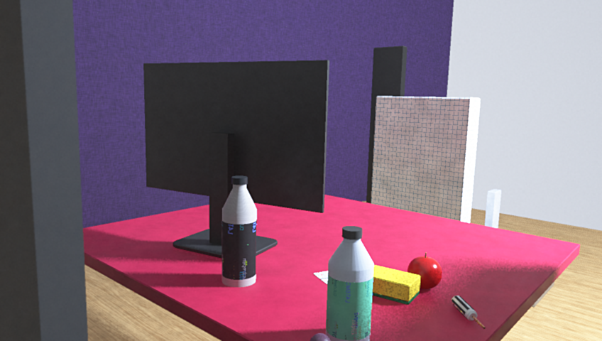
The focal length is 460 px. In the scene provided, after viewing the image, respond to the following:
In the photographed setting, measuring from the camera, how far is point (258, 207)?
1555 mm

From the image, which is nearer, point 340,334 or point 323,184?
point 340,334

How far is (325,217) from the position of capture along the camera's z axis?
4.774 ft

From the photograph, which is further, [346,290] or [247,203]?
[247,203]

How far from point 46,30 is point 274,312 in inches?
26.66

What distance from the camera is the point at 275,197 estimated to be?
106.0 centimetres

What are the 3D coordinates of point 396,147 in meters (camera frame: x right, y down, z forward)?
(0.431, -0.104, 2.083)

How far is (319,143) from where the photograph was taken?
3.250 feet

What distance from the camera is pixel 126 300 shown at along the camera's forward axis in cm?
261.2

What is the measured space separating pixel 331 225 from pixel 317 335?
70.9 centimetres

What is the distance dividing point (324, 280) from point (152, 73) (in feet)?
2.252

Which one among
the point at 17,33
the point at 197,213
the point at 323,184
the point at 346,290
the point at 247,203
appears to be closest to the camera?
the point at 17,33

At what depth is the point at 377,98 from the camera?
6.970ft

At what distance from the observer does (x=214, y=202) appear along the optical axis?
1.112 meters

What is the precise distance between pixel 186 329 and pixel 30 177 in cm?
230.9

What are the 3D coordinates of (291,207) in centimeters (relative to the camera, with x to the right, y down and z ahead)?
(-2.2, 8.4, 104.3)

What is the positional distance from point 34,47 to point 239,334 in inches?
24.18

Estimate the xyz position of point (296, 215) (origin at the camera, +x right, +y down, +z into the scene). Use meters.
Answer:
(-0.015, 0.143, 1.463)

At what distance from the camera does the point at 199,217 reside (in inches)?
55.68

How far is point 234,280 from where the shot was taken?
2.931 feet

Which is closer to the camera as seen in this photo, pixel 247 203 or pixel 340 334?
pixel 340 334

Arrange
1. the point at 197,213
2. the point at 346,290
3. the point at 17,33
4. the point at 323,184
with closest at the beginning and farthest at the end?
the point at 17,33
the point at 346,290
the point at 323,184
the point at 197,213

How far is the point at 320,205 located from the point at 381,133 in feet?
3.912
